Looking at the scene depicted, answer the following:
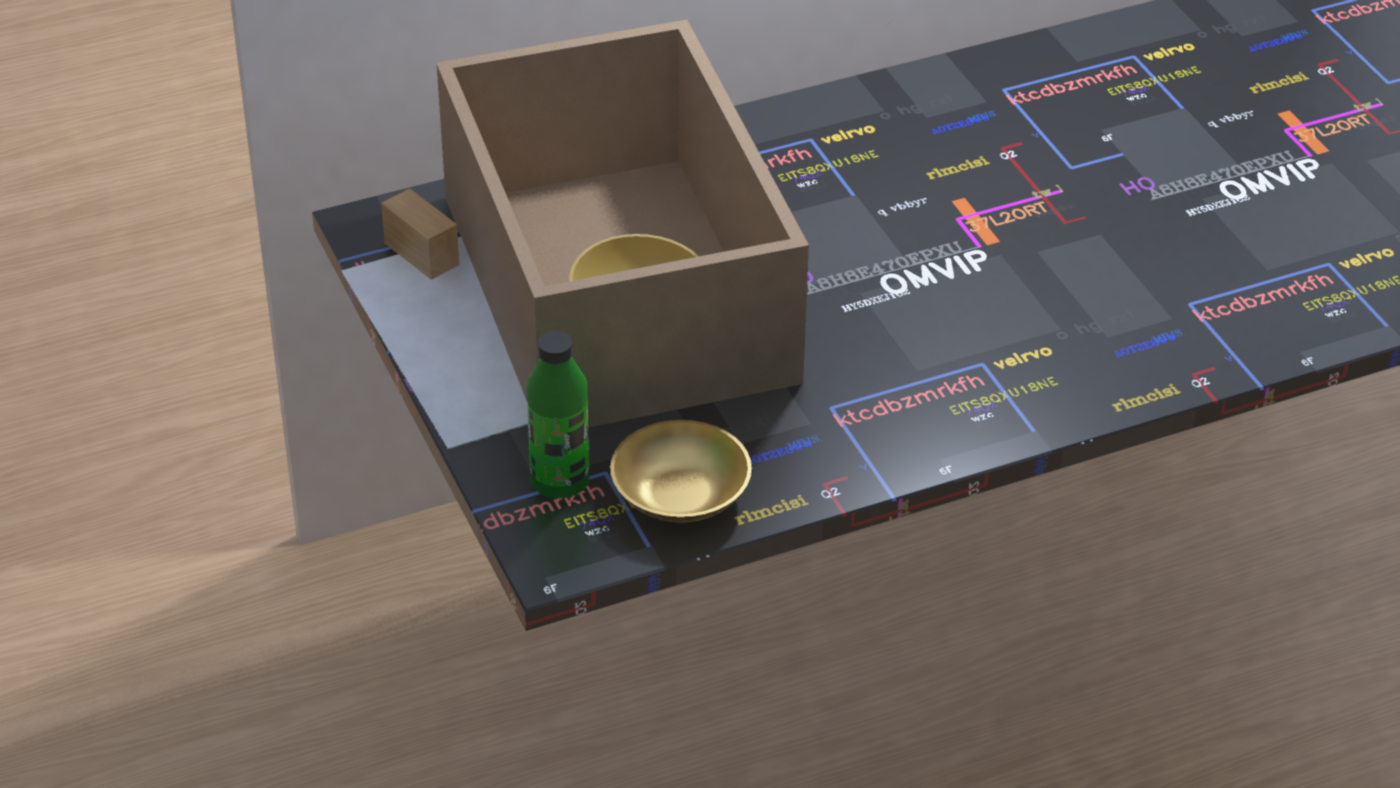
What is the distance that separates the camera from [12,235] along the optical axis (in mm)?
3940

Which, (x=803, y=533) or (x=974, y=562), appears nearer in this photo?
(x=803, y=533)

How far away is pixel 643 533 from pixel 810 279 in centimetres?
39.6

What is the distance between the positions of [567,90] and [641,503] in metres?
0.505

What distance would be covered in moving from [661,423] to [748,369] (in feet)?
0.370

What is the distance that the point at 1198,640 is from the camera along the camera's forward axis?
338.2 cm

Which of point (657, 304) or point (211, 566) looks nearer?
point (657, 304)

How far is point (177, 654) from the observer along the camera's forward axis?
3355mm

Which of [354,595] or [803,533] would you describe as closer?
[803,533]

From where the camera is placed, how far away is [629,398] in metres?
2.673

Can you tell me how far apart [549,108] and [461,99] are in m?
0.135

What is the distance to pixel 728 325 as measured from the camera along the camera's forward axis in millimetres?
2651

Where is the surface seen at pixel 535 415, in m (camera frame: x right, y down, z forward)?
(-0.147, 0.019, 2.551)

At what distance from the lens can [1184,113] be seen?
3.059 metres

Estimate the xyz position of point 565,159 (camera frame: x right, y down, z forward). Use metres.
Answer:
(-0.139, -0.242, 2.938)

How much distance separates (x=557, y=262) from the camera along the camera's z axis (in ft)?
9.380

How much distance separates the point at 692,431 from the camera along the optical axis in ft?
8.657
